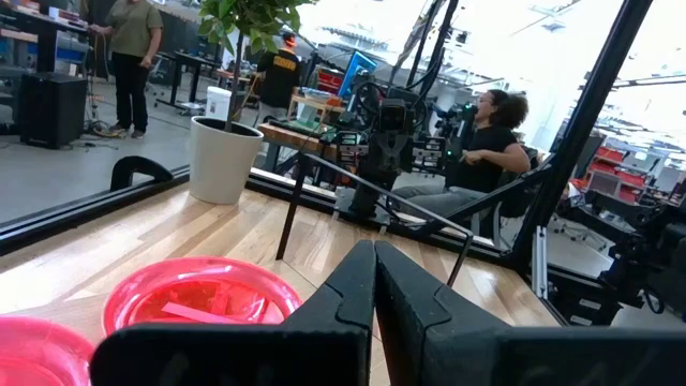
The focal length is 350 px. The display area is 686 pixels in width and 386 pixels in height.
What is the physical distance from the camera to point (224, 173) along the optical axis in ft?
2.054

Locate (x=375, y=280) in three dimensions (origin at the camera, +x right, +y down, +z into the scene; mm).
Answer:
(7, 20, 82)

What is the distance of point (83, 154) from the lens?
306.7 cm

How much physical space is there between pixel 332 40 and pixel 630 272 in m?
4.714

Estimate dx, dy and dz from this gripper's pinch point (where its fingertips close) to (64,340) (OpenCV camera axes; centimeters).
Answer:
(-19.6, 7.7, 11.8)

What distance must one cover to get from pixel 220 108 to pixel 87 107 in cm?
161.2

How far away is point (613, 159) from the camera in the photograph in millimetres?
4585

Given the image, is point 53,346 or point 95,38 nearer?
point 53,346

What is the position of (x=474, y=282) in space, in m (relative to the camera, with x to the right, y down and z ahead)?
(0.248, 0.167, 0.666)

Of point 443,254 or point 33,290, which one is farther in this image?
point 443,254

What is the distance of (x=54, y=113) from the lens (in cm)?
289.6

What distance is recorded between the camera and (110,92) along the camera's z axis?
4.607 metres

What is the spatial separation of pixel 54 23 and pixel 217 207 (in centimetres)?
401.4

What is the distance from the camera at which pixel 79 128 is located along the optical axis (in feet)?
10.765

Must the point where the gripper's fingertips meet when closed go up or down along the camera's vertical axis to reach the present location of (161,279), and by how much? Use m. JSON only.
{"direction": "down", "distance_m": 0.056}

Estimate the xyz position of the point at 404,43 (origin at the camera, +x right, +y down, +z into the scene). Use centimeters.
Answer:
(79.7, -204.7, 464.8)

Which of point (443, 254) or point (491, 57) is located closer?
point (443, 254)

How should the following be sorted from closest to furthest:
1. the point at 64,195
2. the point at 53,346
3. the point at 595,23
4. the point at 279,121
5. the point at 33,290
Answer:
1. the point at 53,346
2. the point at 33,290
3. the point at 279,121
4. the point at 64,195
5. the point at 595,23

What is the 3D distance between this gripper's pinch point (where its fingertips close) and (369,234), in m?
0.635

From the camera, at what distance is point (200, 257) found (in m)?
0.350

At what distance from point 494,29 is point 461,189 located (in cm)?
347.5

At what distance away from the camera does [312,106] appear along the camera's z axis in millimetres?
2179

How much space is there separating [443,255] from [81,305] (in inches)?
24.96

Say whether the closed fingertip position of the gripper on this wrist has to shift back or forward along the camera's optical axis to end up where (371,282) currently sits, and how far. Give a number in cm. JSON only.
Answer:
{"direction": "back", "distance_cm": 3.4}

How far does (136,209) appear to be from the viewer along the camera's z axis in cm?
54.1

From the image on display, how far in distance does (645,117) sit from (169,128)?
20.348 feet

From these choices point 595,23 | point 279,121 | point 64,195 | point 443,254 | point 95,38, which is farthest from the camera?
point 595,23
